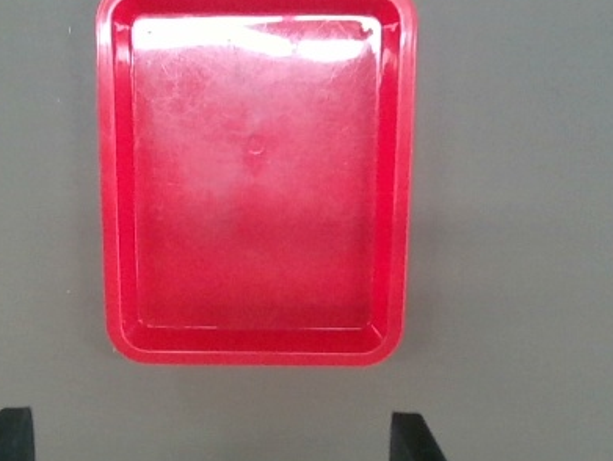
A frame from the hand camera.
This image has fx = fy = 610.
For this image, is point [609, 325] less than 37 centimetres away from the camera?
no
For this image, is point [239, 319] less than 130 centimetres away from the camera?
yes
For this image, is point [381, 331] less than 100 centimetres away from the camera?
yes
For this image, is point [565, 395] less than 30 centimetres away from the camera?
no
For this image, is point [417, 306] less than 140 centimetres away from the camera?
yes
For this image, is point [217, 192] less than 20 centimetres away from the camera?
no
